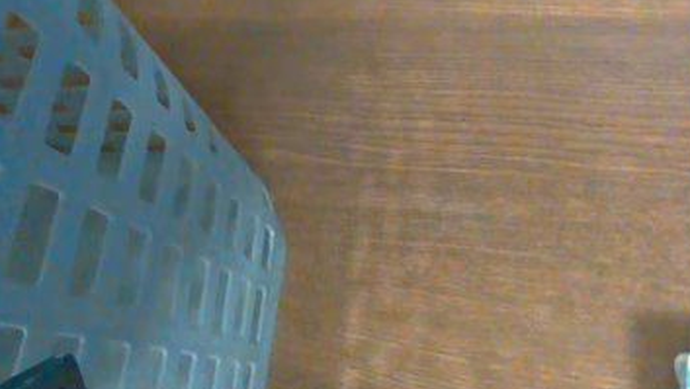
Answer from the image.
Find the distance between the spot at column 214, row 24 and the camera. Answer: About 47 cm
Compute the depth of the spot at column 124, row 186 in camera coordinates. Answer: About 21 cm
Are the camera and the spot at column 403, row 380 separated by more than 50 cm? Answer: No
